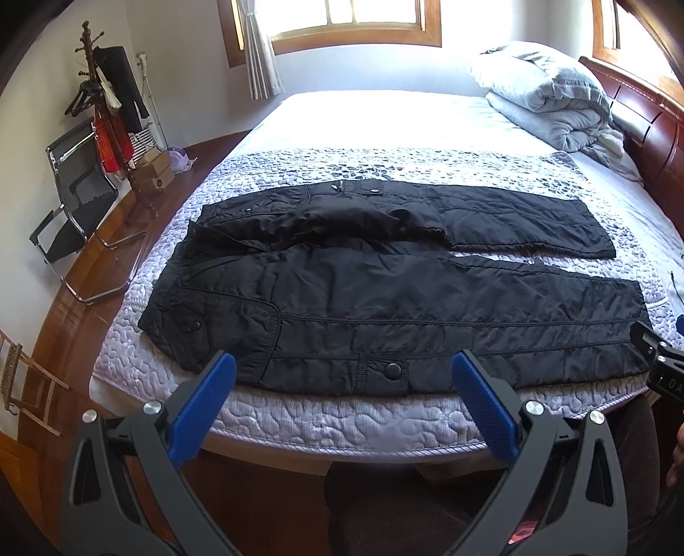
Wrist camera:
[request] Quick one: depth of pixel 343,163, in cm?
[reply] 65.4
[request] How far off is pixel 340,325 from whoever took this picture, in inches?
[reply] 12.6
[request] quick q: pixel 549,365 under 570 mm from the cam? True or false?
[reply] True.
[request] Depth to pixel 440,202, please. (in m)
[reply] 0.478
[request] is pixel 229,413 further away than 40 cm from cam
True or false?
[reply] False.
